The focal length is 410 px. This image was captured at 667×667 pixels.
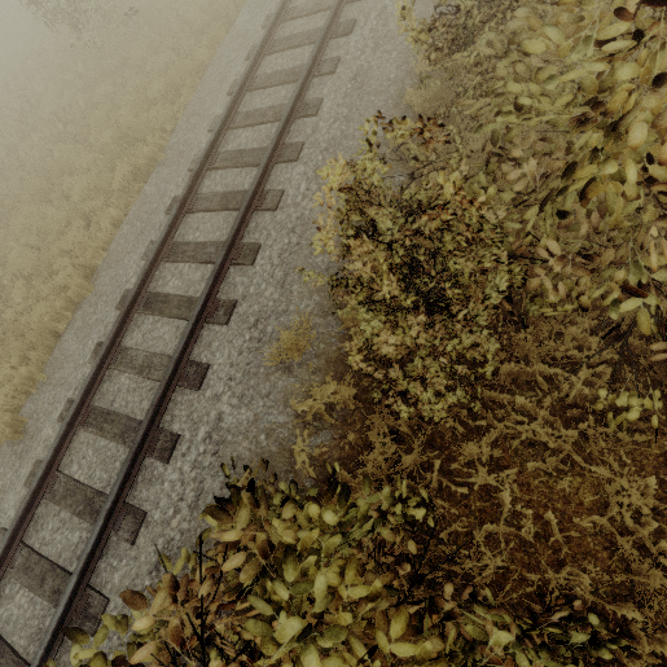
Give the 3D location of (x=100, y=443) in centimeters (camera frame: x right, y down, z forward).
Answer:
(-344, 163, 576)

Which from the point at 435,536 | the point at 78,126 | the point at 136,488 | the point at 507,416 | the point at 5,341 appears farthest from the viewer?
the point at 78,126

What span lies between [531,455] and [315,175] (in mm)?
5155

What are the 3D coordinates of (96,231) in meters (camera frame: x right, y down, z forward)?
(-5.45, -2.32, 9.33)

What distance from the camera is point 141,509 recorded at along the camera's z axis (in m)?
4.98

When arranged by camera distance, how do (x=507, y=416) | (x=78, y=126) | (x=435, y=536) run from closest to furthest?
(x=435, y=536), (x=507, y=416), (x=78, y=126)

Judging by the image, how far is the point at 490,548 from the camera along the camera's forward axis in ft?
13.9

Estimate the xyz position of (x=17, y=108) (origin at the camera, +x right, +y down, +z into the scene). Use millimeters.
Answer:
(-11293, -7986, 14636)

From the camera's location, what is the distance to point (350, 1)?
8.81m

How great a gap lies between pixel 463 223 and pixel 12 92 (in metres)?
19.7

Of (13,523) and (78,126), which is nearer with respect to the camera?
(13,523)

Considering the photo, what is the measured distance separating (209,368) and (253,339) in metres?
0.74

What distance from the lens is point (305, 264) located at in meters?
6.21

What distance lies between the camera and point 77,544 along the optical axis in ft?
16.7

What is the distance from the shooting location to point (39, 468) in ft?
18.5

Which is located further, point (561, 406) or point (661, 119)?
point (561, 406)

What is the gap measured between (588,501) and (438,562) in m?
1.61

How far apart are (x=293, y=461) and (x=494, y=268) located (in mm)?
3214

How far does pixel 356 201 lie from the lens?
3.55 metres

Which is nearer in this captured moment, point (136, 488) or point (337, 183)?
point (337, 183)

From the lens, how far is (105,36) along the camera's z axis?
550 inches

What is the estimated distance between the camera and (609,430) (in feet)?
12.8

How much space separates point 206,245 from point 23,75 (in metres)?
16.7
